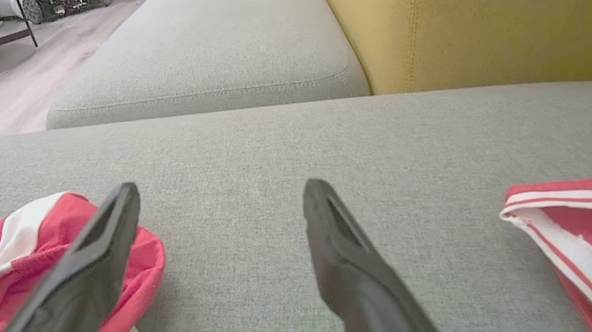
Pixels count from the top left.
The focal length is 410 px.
**Question:** Distance of point (196,190) from the lens in centimeters? Digits only.
**Answer:** 33.6

**Question:** Could you work out the distance between point (288,252) and point (41,170) in centimeters? Digits only.
**Answer:** 28.7

**Question:** What is the distance between the camera and point (434,8) in centimeters? Digits only.
**Answer:** 54.1

**Question:** So is point (41,170) further from the camera than 64 centimetres, would you say?
**Answer:** no

**Question:** Say the depth of point (235,63). Use centimeters. Digits only.
**Answer:** 66.4

**Question:** Where along the depth axis is point (39,168), counting from the camera in centimeters? Digits only.
**Answer:** 39.3

**Question:** What's the distance from my viewpoint to point (288,252) in centimeters? Digits only.
**Answer:** 27.8

